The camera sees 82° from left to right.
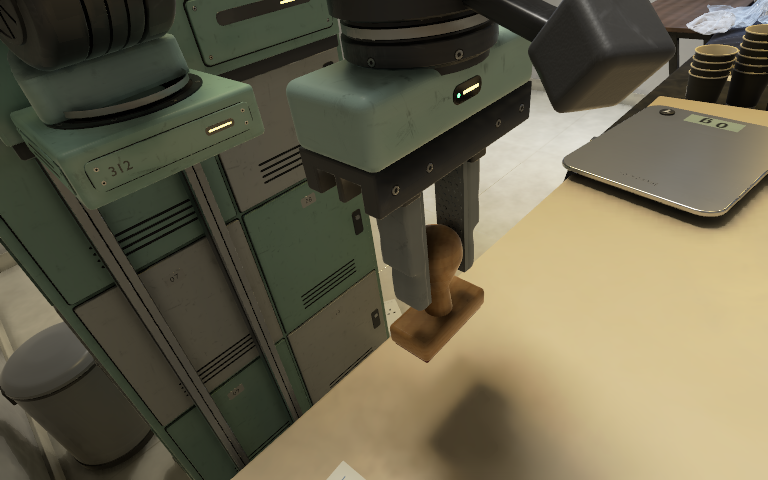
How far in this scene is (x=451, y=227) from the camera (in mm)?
255

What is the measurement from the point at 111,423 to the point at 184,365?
69.4cm

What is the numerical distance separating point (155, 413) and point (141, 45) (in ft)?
1.98

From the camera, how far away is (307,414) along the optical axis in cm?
31.4

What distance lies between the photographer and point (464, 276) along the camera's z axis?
40.7 centimetres

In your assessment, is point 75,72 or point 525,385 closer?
point 525,385

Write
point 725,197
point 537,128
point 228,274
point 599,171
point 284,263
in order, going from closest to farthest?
point 725,197
point 599,171
point 228,274
point 284,263
point 537,128

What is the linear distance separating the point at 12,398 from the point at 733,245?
142.6 cm

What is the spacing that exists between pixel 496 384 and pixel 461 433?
0.149 feet

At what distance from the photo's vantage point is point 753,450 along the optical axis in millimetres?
260

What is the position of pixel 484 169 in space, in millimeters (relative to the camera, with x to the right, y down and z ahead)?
(533, -374, 2358)

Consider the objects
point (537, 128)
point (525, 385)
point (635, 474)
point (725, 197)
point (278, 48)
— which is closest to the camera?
point (635, 474)

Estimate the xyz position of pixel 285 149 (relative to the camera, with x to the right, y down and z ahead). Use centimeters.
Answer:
(-16.6, -15.3, 75.1)

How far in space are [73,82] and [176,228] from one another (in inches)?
12.25

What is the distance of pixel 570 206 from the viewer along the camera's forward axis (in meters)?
0.47

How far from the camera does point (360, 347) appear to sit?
112.4 cm

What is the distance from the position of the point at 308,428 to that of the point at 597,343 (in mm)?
219

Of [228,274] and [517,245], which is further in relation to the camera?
[228,274]

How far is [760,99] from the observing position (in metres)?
1.07

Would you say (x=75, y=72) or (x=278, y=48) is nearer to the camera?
(x=75, y=72)

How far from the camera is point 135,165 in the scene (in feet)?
1.19

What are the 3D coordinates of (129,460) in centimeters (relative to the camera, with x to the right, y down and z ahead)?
(-73.0, 63.3, 127.6)

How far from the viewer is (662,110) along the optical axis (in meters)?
0.58
